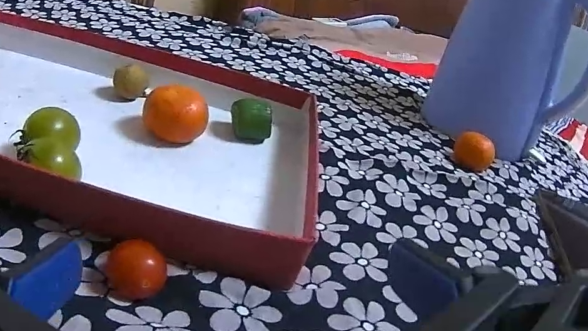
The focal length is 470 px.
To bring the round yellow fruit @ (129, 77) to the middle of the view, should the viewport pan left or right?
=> left
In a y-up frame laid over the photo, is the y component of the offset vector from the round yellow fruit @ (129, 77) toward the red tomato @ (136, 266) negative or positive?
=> negative
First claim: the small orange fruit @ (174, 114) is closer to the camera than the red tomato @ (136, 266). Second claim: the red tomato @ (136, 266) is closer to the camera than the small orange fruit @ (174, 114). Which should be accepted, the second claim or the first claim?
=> the second claim
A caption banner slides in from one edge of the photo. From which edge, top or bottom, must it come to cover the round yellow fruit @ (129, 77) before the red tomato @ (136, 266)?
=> top
